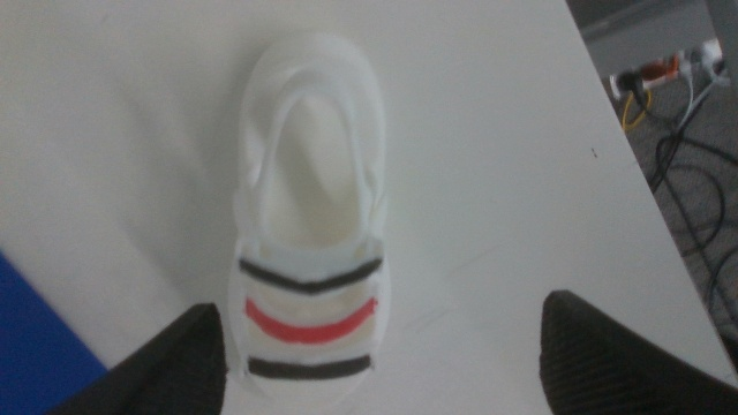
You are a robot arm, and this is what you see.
Along the tool axis, the shoe sits beyond the tool tip by 7 cm.
